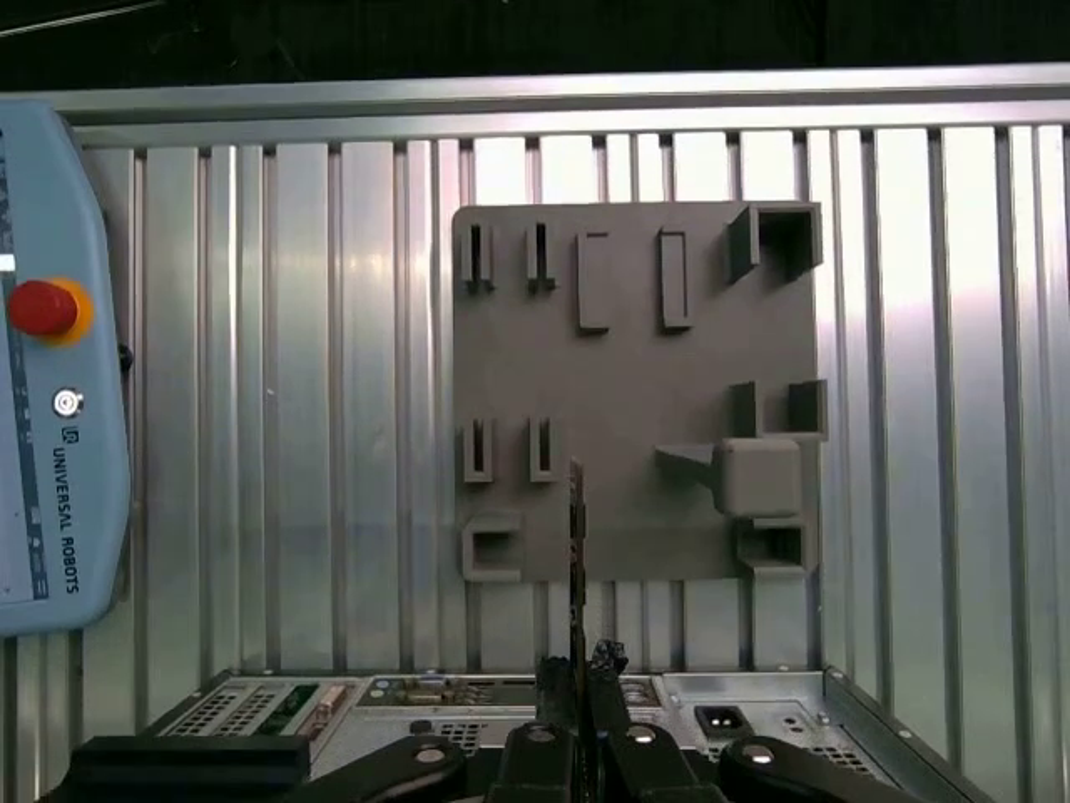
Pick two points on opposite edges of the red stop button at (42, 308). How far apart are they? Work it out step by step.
Actual size ≈ 2.8 cm
Edges: (42, 281), (42, 335)
Apparent size = 335 - 281 = 54 px
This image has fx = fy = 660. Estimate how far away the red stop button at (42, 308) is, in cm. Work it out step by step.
Depth = focal length · actual size / apparent size = 660 · 2.8 / 54 = 34.2 cm
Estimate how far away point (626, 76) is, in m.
0.389
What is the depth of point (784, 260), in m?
0.379
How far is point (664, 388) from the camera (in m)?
0.377
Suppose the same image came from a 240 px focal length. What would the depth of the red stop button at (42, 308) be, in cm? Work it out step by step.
Depth = focal length · actual size / apparent size = 240 · 2.8 / 54 = 12.4 cm
